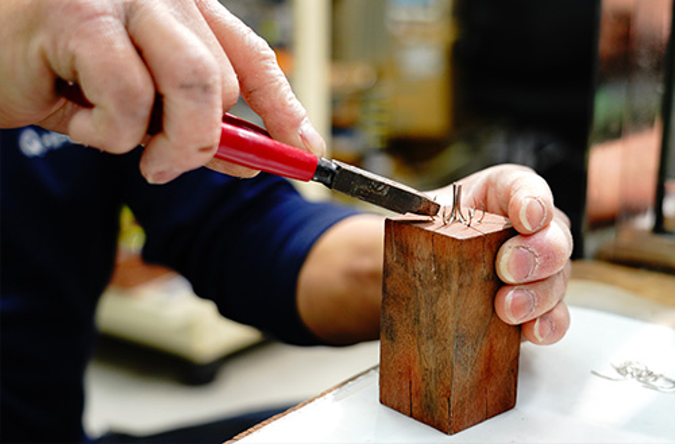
As far as I can tell, the wooden block @ [444, 324] is 46.6 cm from the camera.
As far as I can tell, the red tool handle @ [235, 143] is 43.9 cm from the camera.
The wooden block @ [444, 324] and the red tool handle @ [235, 143] are 12.0 cm apart.
Measured end to end, the red tool handle @ [235, 143] is approximately 11.2 cm.
The real-world width of the red tool handle @ [235, 143] is close to 1.8 cm.
